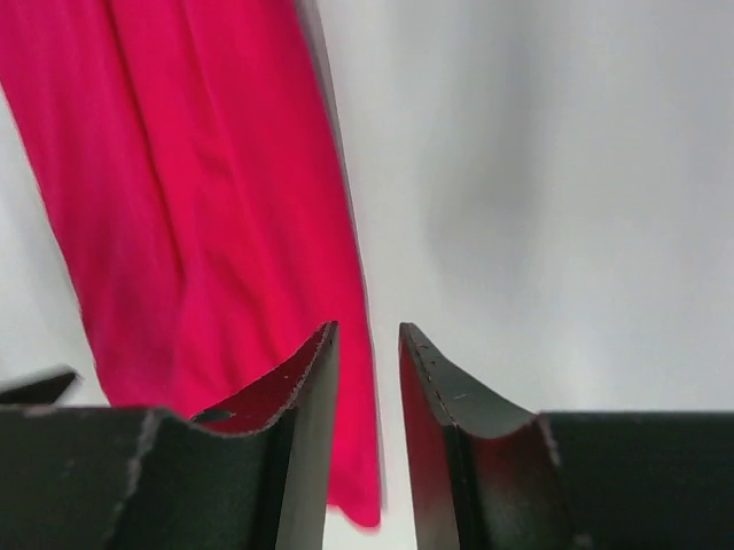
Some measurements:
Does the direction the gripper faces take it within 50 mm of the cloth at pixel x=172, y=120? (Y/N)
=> N
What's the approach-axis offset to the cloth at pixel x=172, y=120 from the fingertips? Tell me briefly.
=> About 121 mm.
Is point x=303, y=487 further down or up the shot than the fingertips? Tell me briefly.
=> Point x=303, y=487 is further down in the shot.
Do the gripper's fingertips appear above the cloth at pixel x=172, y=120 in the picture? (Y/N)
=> N.
